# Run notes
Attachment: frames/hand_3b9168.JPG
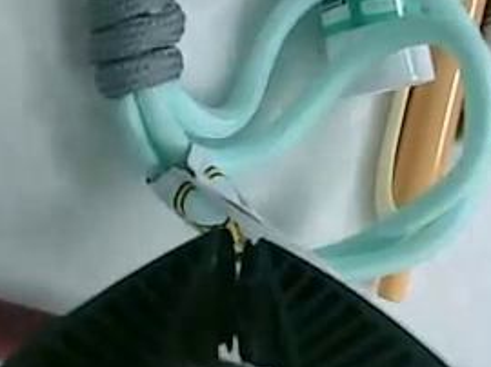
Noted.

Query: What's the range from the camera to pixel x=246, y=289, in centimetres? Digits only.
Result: 12.0
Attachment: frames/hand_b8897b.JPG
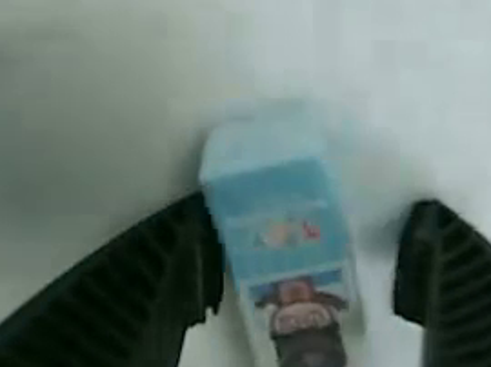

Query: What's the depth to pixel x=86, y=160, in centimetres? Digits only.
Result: 11.7
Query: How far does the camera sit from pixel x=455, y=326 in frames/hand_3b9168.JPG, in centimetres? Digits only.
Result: 17.8
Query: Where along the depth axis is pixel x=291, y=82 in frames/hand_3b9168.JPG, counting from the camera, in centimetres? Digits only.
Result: 15.9
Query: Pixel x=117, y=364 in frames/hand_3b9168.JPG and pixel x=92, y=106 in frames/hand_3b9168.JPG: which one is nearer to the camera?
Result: pixel x=117, y=364 in frames/hand_3b9168.JPG
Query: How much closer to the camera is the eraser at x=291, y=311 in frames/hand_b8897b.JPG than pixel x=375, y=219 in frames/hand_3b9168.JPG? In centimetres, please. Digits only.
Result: 5.9
